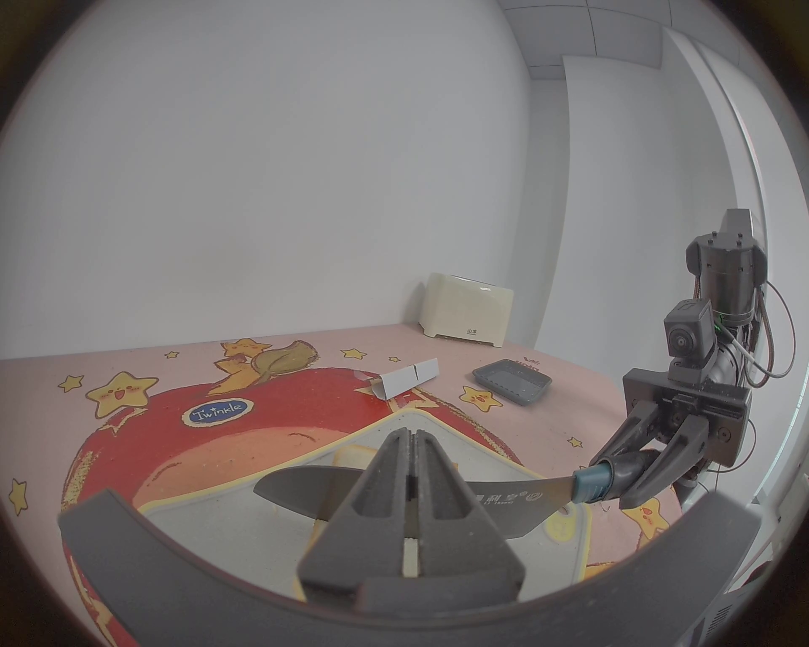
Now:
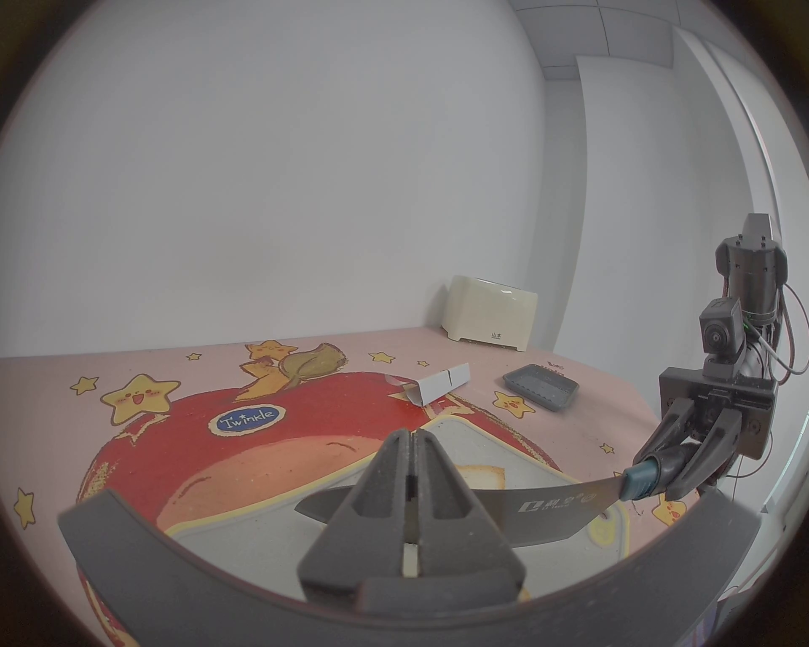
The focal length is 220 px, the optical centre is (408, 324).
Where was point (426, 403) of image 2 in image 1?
[390, 397]
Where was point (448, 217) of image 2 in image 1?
[425, 215]
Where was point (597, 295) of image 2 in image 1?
[576, 291]
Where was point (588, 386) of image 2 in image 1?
[563, 380]
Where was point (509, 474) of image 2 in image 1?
[466, 467]
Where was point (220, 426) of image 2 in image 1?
[192, 418]
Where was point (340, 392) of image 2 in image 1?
[308, 387]
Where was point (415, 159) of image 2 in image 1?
[390, 159]
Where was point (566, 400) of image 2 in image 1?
[535, 394]
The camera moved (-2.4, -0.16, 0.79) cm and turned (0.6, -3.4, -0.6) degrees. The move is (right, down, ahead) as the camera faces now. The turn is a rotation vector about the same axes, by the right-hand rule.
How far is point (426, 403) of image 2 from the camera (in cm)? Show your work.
In image 1: (390, 397)
Lens distortion: small
Without the rotation = (390, 397) rotated by (-0.6, 3.4, 0.6) degrees = (402, 399)
Disparity in x = 402 − 426 = -24 px
Pixels from centre = 402 − 408 = -6 px
Depth = (focal length × move right − pixels from centre × move ahead) / disparity = (220 × (-2.4) − (-6) × 0.79) / (-24) = (-528 − (-4.74)) / (-24) = -523.26 / (-24) = 21.8 cm
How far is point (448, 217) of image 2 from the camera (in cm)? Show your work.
In image 1: (425, 215)
Lens distortion: small
Without the rotation = (425, 215) rotated by (-0.6, 3.4, 0.6) degrees = (439, 217)
Disparity in x = 439 − 448 = -9 px, too small to triangulate
Estimated depth ≈ 52.2 cm
